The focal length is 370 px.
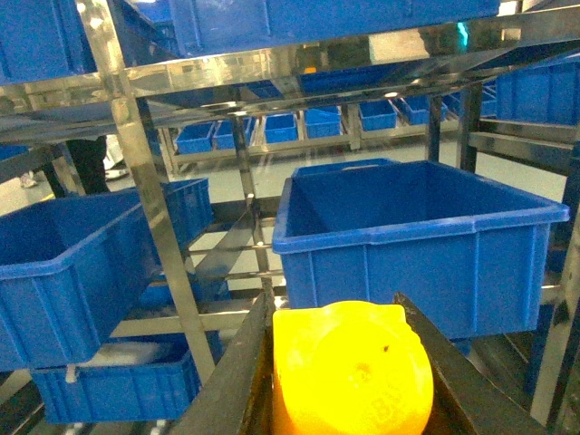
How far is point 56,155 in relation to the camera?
124.8cm

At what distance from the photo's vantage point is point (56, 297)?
503mm

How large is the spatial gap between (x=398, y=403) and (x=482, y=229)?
16.12 inches

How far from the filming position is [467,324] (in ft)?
1.575

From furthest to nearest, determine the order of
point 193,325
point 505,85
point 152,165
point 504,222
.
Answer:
point 505,85
point 193,325
point 152,165
point 504,222

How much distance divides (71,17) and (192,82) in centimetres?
25.2

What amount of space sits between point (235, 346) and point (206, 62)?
0.467 metres

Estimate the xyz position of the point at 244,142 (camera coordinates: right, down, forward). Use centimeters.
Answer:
(-18.4, -28.4, 124.3)

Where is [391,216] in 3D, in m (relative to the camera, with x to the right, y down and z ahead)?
(0.229, -0.025, 0.903)

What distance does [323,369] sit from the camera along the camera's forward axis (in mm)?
68

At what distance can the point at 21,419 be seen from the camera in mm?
1032

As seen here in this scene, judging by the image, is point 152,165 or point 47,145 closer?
point 152,165

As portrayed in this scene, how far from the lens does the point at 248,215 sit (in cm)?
123.0

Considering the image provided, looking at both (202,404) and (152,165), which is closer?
(202,404)

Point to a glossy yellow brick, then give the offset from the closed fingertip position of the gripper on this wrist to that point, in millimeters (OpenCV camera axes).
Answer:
(352, 372), offset (1, 4, -34)

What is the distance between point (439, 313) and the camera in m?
0.475

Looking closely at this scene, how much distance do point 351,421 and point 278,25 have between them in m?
0.524

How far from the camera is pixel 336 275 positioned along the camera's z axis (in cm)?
45.8

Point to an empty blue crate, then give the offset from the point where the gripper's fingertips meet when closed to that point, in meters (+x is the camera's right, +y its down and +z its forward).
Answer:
(417, 239), offset (0.133, -0.006, 0.336)
